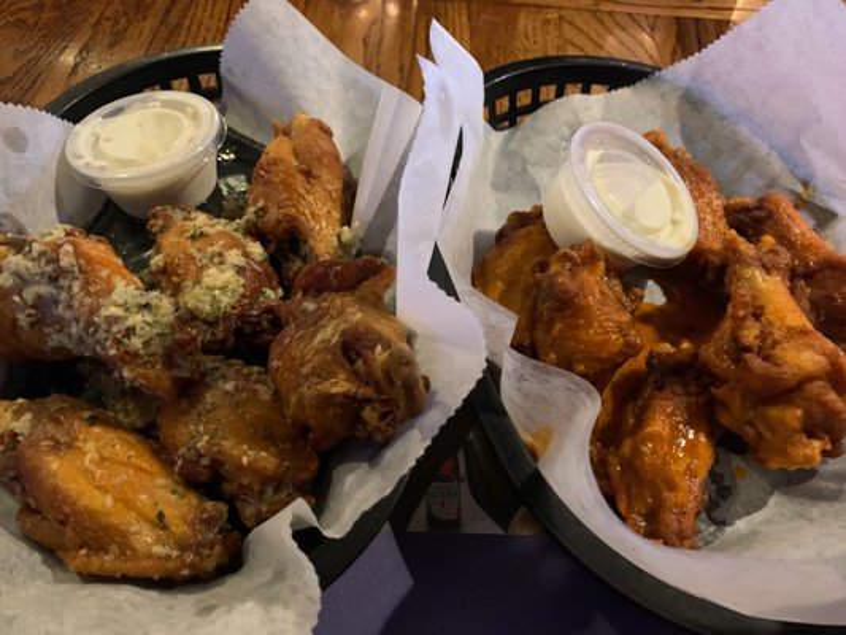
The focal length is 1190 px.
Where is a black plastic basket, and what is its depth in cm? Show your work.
Position in the image: (123, 226)
Edges: (127, 64), (351, 559)
Size in the image = √((351 − 127)² + (559 − 64)²) = 543 px
Physical size ≈ 23.0 cm
Depth = focal length × physical size ÷ size in the image = 1190 × 23.0 ÷ 543 = 50.4 cm
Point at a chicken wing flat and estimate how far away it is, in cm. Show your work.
Position in the image: (656, 443)
Edges: (656, 345), (661, 542)
Size in the image = √((661 − 656)² + (542 − 345)²) = 197 px
Physical size ≈ 6.7 cm
Depth = focal length × physical size ÷ size in the image = 1190 × 6.7 ÷ 197 = 40.5 cm
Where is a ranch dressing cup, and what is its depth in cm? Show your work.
Position in the image: (149, 150)
Edges: (67, 159), (223, 142)
Size in the image = √((223 − 67)² + (159 − 142)²) = 157 px
Physical size ≈ 6.3 cm
Depth = focal length × physical size ÷ size in the image = 1190 × 6.3 ÷ 157 = 47.8 cm
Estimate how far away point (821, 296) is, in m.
0.44
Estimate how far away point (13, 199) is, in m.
0.47
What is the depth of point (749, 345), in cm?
40.6
